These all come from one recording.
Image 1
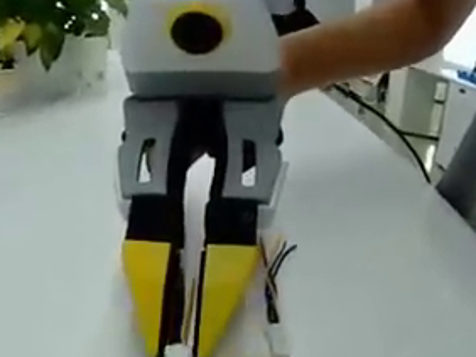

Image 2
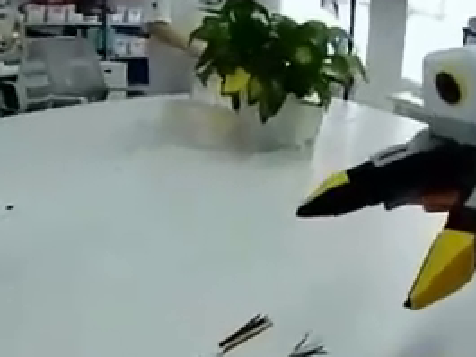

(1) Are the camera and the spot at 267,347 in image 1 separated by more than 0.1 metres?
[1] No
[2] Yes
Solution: 2
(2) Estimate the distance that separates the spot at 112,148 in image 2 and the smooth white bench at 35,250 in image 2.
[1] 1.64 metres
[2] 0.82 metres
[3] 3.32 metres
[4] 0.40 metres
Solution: 4
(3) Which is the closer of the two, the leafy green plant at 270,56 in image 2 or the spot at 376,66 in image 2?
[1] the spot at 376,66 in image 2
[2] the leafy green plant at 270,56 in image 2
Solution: 2
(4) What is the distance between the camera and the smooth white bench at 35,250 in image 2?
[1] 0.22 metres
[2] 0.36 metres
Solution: 2
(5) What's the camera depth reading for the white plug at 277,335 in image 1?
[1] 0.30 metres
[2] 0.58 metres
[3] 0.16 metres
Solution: 3
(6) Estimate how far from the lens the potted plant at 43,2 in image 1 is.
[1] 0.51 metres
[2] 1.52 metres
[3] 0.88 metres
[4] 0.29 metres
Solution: 1
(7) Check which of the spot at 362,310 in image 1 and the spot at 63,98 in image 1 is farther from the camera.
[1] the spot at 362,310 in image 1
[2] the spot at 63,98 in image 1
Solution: 2
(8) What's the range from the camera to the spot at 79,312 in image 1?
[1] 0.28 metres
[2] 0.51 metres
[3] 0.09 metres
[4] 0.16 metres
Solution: 4
